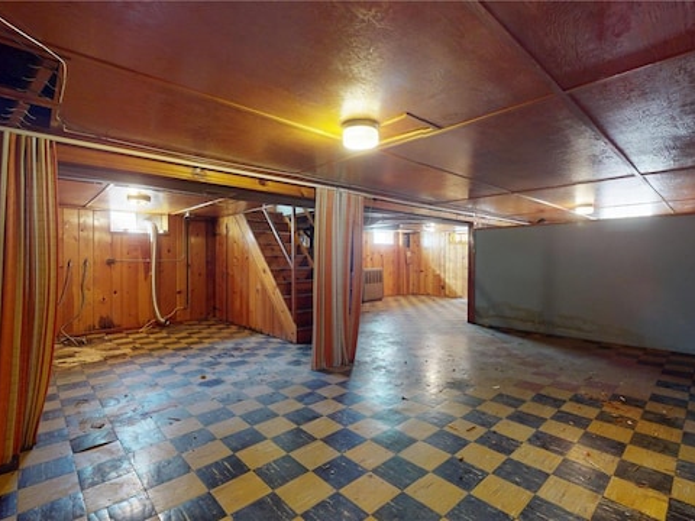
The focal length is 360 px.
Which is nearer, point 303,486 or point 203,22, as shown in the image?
point 203,22

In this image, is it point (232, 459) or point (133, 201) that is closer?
point (232, 459)

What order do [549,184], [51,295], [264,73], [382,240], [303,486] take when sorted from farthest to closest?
[382,240], [549,184], [51,295], [303,486], [264,73]

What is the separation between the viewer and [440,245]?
33.5 feet

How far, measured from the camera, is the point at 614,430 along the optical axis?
2.33 m

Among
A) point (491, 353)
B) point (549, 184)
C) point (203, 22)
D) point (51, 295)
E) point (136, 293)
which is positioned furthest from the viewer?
point (136, 293)

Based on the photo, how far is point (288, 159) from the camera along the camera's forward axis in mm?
2877

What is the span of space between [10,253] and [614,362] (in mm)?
5220

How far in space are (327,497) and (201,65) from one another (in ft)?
6.57

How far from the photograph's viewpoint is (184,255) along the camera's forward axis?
6.68 m

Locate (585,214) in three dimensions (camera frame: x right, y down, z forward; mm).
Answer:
(3840, -733, 5701)

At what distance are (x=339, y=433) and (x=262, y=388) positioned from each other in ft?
3.58

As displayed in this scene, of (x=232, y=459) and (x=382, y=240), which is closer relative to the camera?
(x=232, y=459)

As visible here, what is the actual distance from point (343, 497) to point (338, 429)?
0.69 metres

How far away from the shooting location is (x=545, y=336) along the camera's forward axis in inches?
204

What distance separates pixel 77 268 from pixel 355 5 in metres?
6.18

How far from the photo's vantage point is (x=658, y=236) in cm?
444

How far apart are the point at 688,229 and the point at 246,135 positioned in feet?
16.9

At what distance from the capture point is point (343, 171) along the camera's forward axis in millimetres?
3244

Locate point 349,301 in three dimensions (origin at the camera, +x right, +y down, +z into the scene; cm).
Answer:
(3, 44, 389)

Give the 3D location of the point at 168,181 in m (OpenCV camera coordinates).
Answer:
(-1.46, -0.65, 3.05)

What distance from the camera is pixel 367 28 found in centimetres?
122

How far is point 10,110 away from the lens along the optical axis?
1953mm
